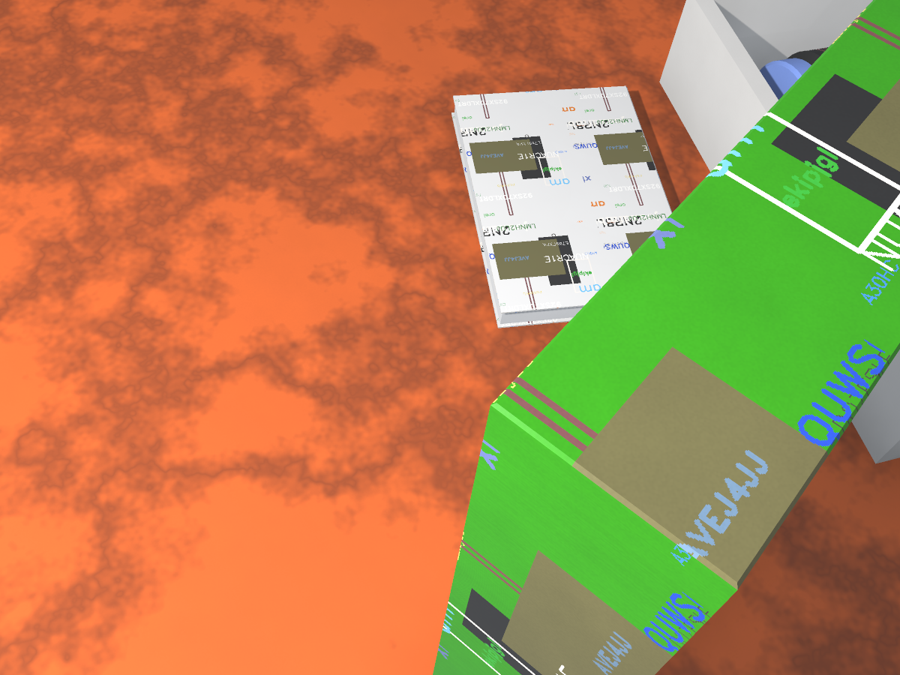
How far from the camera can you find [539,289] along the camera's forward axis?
0.543m

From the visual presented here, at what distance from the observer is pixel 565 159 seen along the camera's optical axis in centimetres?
59.9

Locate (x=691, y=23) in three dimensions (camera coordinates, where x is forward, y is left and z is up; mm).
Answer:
(610, -153, 199)

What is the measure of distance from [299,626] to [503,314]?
7.87 inches

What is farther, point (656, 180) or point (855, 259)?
point (656, 180)

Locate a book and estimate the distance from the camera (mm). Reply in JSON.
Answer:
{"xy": [556, 195], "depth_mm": 582}

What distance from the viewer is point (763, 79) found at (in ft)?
1.850

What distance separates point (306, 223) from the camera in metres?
0.577

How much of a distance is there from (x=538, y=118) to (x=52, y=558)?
382mm

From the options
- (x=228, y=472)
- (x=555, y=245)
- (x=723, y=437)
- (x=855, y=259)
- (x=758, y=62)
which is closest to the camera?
(x=723, y=437)

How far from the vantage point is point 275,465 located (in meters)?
0.490

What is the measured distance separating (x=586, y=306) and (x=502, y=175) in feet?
1.302

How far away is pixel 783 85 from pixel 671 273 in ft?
1.372

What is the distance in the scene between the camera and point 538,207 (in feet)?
1.890

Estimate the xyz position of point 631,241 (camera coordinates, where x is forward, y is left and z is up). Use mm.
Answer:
(566, -107, 56)

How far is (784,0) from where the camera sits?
619 millimetres

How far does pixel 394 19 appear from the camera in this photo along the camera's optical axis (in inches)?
26.93

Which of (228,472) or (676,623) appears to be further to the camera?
(228,472)
